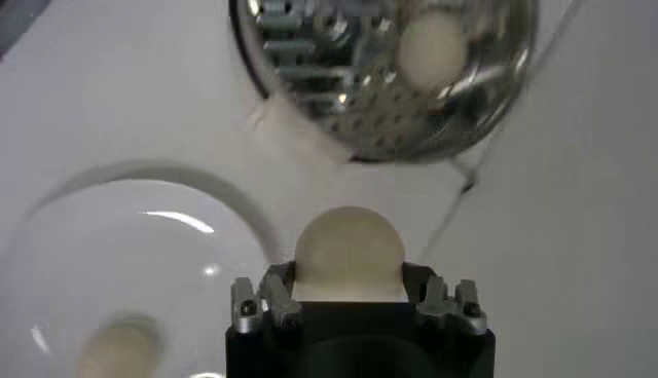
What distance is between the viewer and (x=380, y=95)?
1.172ft

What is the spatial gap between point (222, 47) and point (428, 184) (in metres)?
0.371

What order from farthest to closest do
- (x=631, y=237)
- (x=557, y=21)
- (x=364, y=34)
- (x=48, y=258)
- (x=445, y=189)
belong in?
(x=631, y=237) > (x=557, y=21) > (x=445, y=189) > (x=48, y=258) > (x=364, y=34)

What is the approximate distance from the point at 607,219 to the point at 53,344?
3.227 feet

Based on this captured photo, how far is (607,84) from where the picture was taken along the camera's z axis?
2.255ft

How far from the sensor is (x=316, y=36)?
32.5 cm

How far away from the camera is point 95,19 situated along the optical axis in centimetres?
38.7

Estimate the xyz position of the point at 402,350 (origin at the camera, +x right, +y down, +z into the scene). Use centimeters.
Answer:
(2.7, 6.0, 13.0)

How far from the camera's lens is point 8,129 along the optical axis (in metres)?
0.365

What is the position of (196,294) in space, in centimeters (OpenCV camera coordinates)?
(-17.7, 13.2, 44.3)

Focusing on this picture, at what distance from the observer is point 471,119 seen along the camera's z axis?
13.76 inches

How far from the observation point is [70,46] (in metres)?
0.380

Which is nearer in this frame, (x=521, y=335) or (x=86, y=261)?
(x=86, y=261)

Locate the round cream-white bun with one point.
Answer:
(348, 252)

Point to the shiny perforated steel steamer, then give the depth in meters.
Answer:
[339,99], 0.341 meters

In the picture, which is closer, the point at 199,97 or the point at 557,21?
the point at 199,97

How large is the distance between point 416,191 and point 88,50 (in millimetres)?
480

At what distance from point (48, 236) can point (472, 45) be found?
508 millimetres

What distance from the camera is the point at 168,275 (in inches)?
16.86
